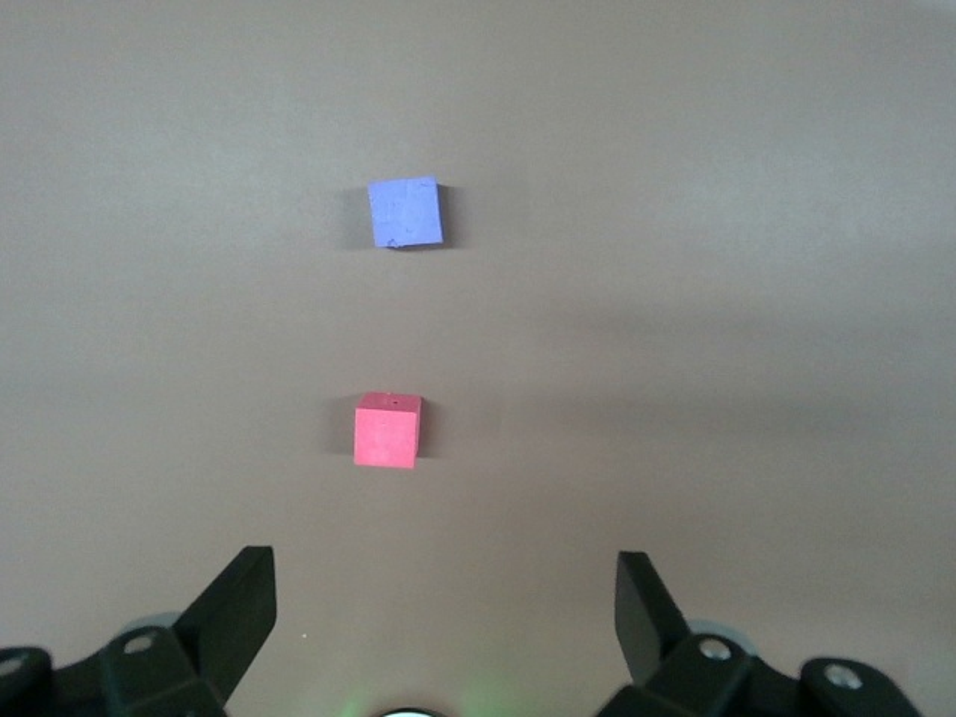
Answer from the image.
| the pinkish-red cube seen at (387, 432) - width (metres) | 0.064 |
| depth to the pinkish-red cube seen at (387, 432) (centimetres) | 57.0 |
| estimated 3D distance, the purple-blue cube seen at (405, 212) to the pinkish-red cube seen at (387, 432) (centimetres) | 21.1 |
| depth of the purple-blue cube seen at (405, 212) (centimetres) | 53.0 |
